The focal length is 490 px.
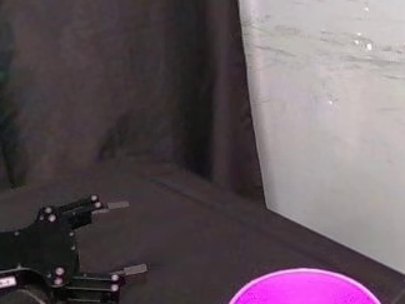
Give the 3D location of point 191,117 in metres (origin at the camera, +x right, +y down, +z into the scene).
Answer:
(-0.019, -0.068, 1.000)

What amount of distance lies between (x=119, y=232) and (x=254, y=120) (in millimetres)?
521

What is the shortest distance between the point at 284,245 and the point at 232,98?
0.49 m

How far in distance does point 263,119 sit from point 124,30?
372mm

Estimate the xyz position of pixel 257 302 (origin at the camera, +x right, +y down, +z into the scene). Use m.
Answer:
(0.018, 0.049, 0.157)

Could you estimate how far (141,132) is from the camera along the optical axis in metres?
0.94

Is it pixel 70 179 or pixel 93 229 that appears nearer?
pixel 93 229

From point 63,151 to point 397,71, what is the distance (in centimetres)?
57.9

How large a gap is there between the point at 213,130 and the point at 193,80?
12.2cm

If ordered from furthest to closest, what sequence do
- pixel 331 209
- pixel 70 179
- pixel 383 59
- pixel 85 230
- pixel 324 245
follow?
1. pixel 331 209
2. pixel 70 179
3. pixel 383 59
4. pixel 85 230
5. pixel 324 245

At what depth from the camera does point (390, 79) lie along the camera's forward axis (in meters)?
0.78

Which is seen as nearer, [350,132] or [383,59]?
[383,59]

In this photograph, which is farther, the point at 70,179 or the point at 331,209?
the point at 331,209

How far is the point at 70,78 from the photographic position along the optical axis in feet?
2.84

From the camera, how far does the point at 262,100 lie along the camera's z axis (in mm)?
1082

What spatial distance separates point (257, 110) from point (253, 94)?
37 millimetres

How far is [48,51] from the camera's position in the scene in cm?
84.2

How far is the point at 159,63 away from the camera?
0.92m

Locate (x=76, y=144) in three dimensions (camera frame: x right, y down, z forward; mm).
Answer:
(-216, -11, 897)

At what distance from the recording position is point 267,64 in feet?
3.40

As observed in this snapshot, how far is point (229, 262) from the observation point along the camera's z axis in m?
0.58

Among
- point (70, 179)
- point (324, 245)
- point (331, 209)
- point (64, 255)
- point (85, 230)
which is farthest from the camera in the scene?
point (331, 209)

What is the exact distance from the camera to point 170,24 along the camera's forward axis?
0.91 meters
